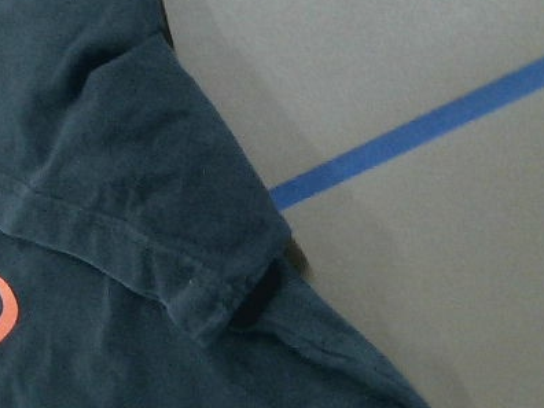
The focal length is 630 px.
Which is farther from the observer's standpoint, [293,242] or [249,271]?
[293,242]

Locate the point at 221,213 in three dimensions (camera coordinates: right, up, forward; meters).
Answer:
(-0.019, -0.004, 0.236)

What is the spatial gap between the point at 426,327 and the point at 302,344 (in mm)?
46

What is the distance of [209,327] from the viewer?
229mm

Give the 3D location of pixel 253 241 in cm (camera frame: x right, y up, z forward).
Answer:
(-0.7, -1.4, 23.1)

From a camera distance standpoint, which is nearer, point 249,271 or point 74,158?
point 249,271

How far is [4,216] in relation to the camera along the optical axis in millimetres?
283

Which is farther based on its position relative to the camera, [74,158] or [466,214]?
[74,158]

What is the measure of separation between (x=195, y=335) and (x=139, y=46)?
0.117 m

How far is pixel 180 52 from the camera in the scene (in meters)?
0.270

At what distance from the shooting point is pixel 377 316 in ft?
0.800

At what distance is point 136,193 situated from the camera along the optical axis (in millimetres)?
249

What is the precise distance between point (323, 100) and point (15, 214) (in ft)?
0.477

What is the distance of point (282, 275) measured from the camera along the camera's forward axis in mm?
243

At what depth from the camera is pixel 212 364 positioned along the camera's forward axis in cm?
25.7

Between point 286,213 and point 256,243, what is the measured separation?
0.095ft

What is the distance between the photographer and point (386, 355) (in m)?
0.243

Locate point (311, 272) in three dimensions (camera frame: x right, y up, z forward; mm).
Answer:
(15, -27, 252)

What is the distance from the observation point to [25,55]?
0.902 ft

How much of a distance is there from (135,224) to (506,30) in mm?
155

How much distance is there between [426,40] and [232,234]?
101 millimetres
